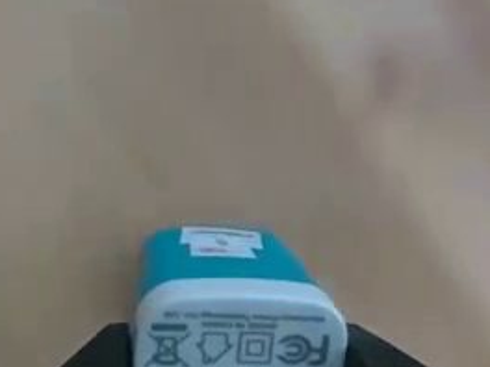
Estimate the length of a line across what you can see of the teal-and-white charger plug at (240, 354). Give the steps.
Physical size ≈ 3.4 cm
Endpoints: (132, 354), (344, 354)
Size in the image = 344 - 132 = 212 px
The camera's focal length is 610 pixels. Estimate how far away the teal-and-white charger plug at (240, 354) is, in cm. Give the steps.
Depth = focal length * physical size / size in the image = 610 * 3.4 / 212 = 9.8 cm
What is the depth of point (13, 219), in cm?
13.7
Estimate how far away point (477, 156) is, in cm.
15.0
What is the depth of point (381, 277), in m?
0.150
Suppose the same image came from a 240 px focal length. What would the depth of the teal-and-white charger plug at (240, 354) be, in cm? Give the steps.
Depth = focal length * physical size / size in the image = 240 * 3.4 / 212 = 3.8 cm
